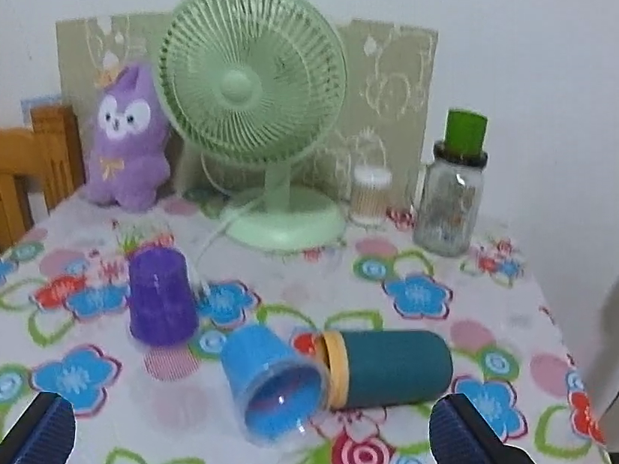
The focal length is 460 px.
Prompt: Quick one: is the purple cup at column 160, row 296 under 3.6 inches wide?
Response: Yes

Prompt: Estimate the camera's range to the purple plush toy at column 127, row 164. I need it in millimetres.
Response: 642 millimetres from the camera.

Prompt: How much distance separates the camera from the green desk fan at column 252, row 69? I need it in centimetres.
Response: Somewhere near 43.4 centimetres.

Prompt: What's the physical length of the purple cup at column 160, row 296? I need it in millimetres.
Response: It's about 92 millimetres long.

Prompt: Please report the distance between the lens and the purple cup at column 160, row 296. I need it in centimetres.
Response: Its depth is about 39.9 centimetres.

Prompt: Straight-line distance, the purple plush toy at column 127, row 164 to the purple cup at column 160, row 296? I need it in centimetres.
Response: Roughly 31.7 centimetres in a straight line.

